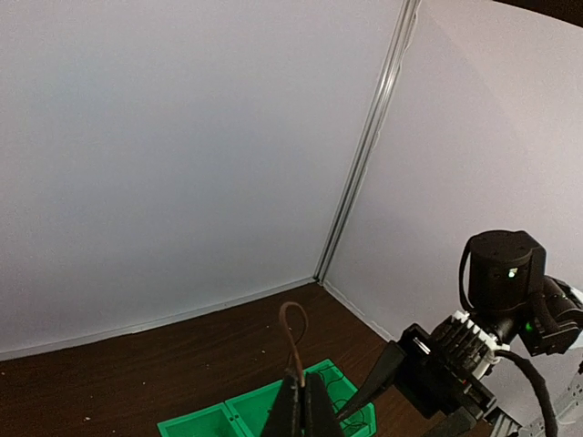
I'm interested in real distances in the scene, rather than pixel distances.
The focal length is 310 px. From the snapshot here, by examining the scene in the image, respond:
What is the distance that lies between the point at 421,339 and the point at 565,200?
56.3 cm

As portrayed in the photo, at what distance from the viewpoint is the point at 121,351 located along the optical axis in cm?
53.9

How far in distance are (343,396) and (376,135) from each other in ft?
2.231

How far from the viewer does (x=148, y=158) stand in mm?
487

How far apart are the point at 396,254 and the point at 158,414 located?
705 mm

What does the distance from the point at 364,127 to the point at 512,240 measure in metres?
0.669

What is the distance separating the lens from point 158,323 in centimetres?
64.5

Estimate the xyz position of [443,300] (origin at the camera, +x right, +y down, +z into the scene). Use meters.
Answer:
(0.380, 0.193, 0.733)

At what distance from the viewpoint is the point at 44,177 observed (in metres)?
0.369

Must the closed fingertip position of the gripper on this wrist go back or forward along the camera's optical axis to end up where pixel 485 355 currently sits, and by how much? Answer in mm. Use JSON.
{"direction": "forward", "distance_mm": 52}

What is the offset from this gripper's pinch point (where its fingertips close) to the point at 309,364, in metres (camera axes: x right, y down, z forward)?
(0.023, 0.266, 0.573)

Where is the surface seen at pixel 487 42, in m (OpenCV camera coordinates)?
(0.460, -0.451, 0.555)

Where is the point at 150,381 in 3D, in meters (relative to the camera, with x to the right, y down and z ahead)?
(-0.292, 0.304, 0.505)

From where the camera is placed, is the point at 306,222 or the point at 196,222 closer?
the point at 196,222

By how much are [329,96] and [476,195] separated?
1.405 ft

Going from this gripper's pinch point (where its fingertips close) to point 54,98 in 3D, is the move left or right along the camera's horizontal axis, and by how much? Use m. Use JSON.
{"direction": "left", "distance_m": 0.366}

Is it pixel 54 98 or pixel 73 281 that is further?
pixel 73 281

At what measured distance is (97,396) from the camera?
0.427 meters

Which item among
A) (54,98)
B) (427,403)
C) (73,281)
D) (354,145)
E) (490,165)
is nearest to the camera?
(427,403)

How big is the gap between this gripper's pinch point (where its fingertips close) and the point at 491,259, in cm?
20.4

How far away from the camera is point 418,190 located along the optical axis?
2.495 feet

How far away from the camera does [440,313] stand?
74.0 centimetres

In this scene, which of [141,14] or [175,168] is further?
[175,168]

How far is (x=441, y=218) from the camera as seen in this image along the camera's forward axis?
72.2cm

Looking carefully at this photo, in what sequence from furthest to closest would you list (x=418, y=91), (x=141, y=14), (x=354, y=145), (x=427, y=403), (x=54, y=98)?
(x=354, y=145) > (x=418, y=91) > (x=141, y=14) > (x=54, y=98) > (x=427, y=403)

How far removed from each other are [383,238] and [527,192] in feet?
1.380

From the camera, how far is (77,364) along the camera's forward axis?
466 millimetres
